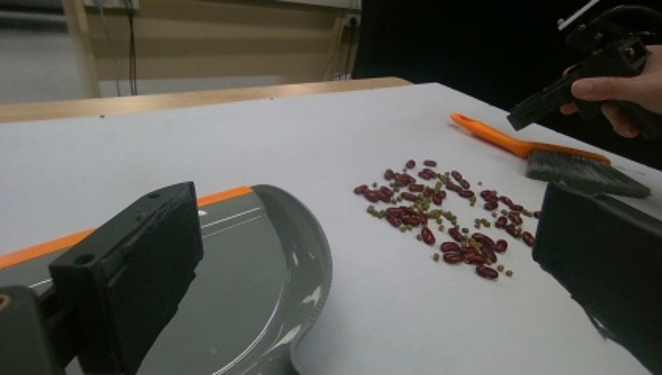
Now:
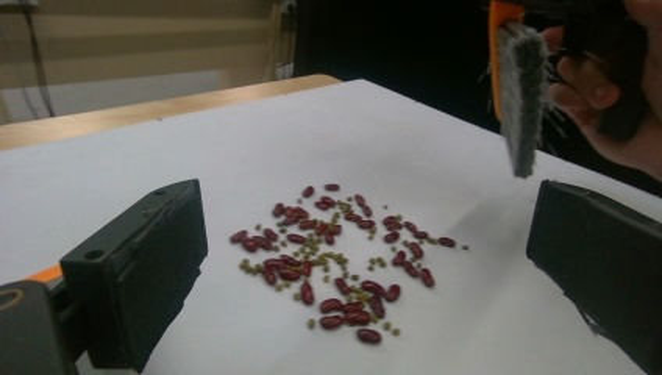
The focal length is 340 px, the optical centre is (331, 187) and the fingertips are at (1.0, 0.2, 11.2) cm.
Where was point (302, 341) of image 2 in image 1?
[430, 268]
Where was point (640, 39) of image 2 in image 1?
out of view
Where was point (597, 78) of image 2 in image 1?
out of view
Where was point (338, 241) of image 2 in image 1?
[444, 203]
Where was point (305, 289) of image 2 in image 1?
[425, 233]
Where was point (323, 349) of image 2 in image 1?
[449, 277]
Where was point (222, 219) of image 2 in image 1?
[342, 176]
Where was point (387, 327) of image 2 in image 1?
[501, 269]
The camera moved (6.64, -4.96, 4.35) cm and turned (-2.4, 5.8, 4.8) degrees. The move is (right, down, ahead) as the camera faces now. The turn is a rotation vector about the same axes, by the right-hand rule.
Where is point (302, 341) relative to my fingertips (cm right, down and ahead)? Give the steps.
In image 1: (430, 268)
Lens distortion: small
With the camera's turn undone = (430, 268) rotated by (2.4, -5.8, -4.8) degrees = (399, 244)
Disparity in x = 399 − 302 = 97 px
Pixels from centre = 399 − 331 = 68 px
Depth = (focal length × move right − pixels from centre × move ahead) / disparity = (340 × 6.64 − 68 × 4.35) / 97 = (2257.6 − 295.8) / 97 = 1961.8 / 97 = 20.2 cm
Right of the camera = (x − centre x) × depth / focal length = (302 − 331) × 20.2 / 340 = -1.7 cm
Down from the camera = (y − centre y) × depth / focal length = (341 − 187) × 20.2 / 340 = 9.1 cm
Offset = (right, down, depth) − fingertips = (-1.7, 9.1, 20.2) − (1.0, 0.2, 11.2) = (-2.7, 8.9, 9.0) cm
If I closed now, would that point be between the fingertips? no
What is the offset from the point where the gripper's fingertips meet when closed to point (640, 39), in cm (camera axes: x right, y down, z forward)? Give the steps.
In image 1: out of view, so can't triangulate
Estimated depth ≈ 21.6 cm
Right of the camera ≈ 19.8 cm
Down from the camera ≈ -9.5 cm
Offset = (right, down, depth) − fingertips = (19.8, -9.5, 21.6) − (1.0, 0.2, 11.2) = (18.8, -9.7, 10.4) cm
If I closed now, would that point be between the fingertips? no
